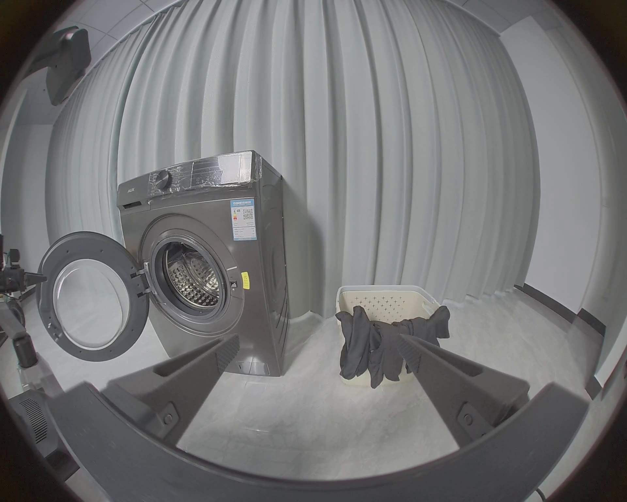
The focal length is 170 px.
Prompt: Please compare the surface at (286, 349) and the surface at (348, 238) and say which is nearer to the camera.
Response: the surface at (286, 349)

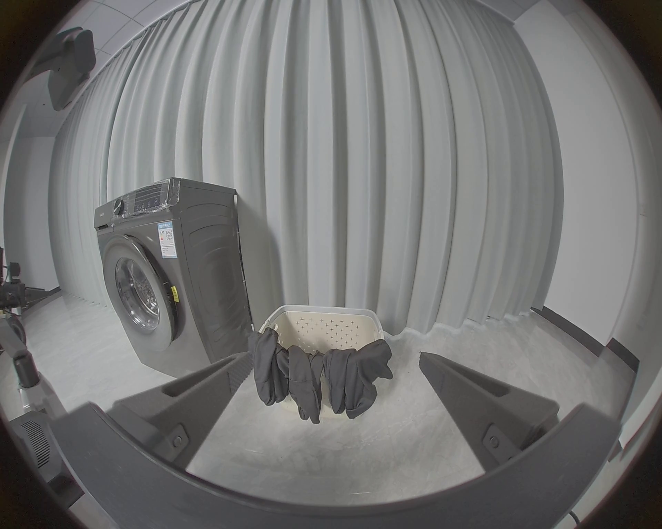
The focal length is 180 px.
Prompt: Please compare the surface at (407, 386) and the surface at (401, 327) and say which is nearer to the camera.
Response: the surface at (407, 386)

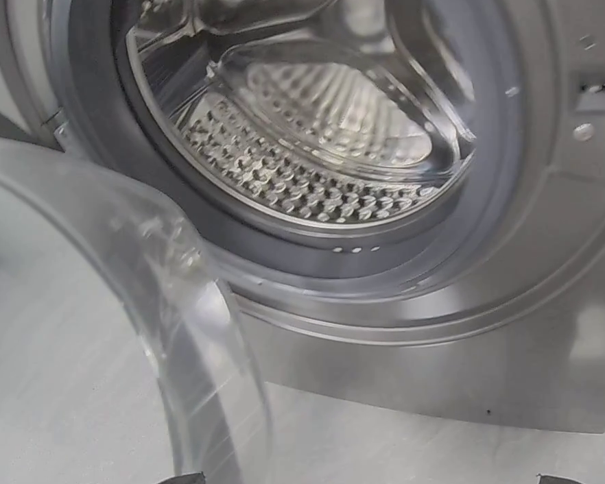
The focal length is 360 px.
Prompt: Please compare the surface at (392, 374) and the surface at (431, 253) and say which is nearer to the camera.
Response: the surface at (431, 253)

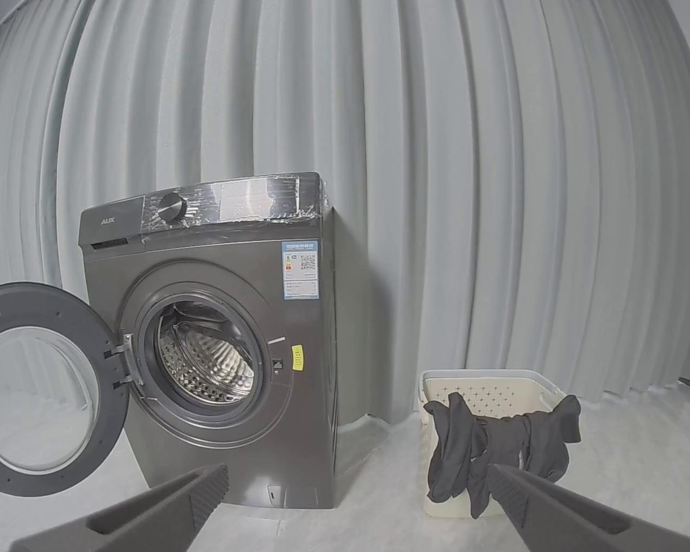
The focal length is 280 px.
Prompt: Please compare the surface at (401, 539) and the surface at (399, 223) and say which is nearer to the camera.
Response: the surface at (401, 539)

